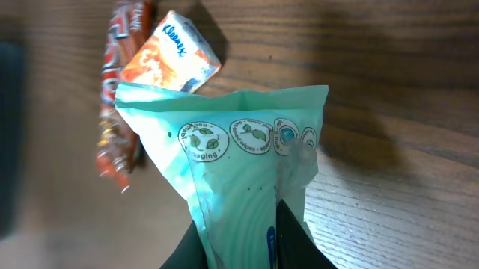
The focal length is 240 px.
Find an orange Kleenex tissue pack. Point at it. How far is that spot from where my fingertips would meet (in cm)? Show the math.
Where the fingertips would meet: pixel (236, 222), depth ≈ 9.5 cm
Orange Kleenex tissue pack: pixel (174, 64), depth ≈ 17.6 cm
Forward = object depth − fingertip depth = 17.6 − 9.5 = 8.1 cm
Right of the fingertips ≈ -4.6 cm
Down from the fingertips ≈ -8.5 cm
Straight-line distance = √(forward² + right² + down²) = √(8.1² + (-4.6)² + (-8.5)²) = 12.6 cm
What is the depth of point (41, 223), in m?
0.360
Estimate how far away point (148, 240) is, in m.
0.246
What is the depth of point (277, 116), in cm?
8.6
